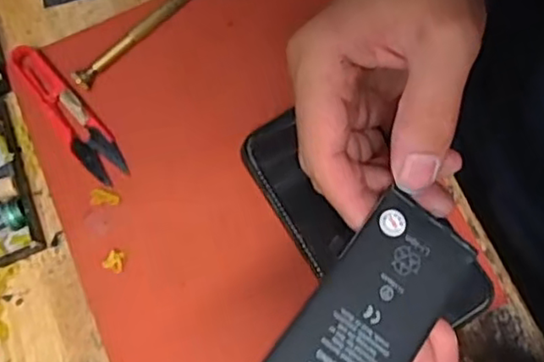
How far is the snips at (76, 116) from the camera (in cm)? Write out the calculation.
Edge pixels: (20, 45), (125, 174)
Real span ≈ 9.7 cm
Span in pixels = √((125 - 20)² + (174 - 45)²) = 166 px
Focal length ≈ 640 px
Depth = focal length × real span / span in pixels = 640 × 9.7 / 166 = 37.4 cm
